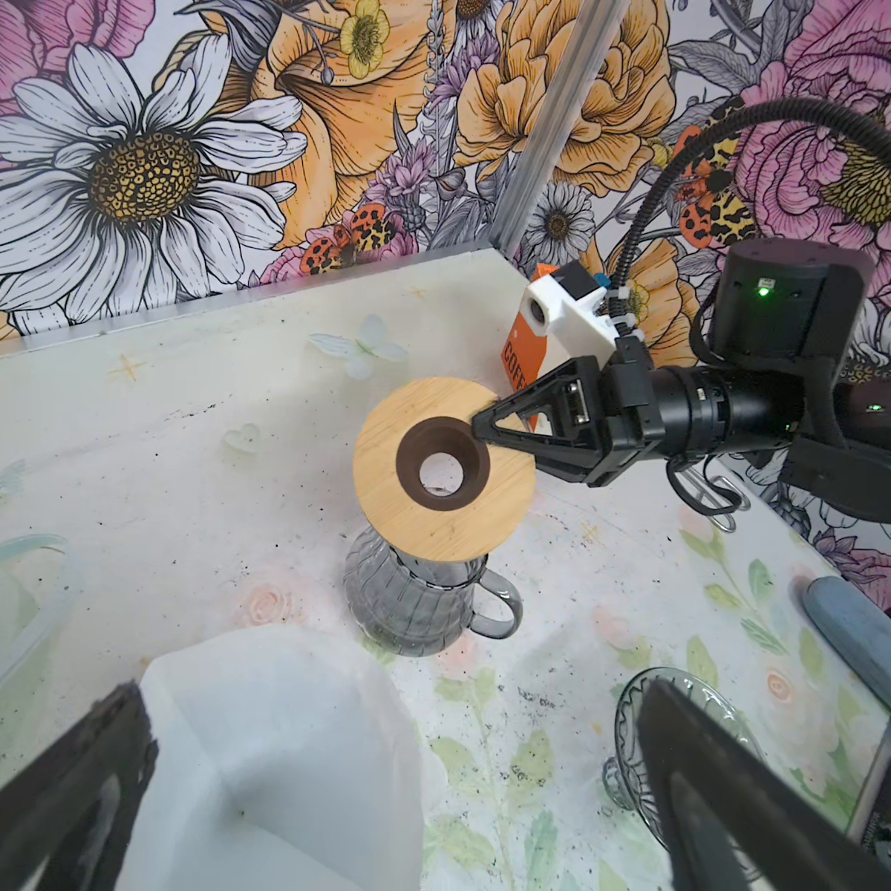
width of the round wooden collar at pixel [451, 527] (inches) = 3.6
